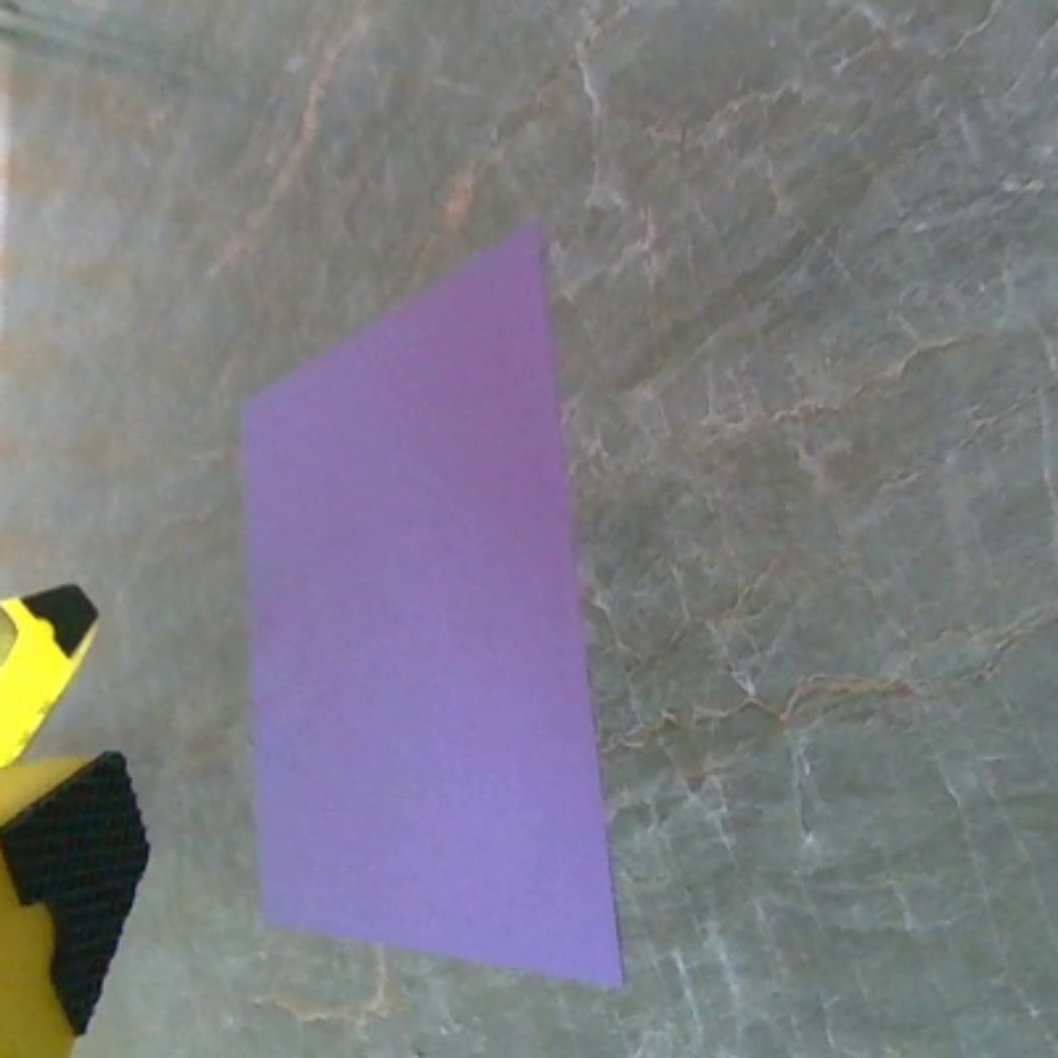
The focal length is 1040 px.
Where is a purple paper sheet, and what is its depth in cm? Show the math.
Pixel: (429, 786)
Endpoints: (378, 321), (444, 952)
Apparent size = sqrt((444 - 378)^2 + (952 - 321)^2) = 634 px
Real size: about 18.8 cm
Distance = focal length * real size / apparent size = 1040 * 18.8 / 634 = 30.8 cm
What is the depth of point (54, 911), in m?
0.083
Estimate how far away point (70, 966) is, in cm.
8.5
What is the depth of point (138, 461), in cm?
48.7
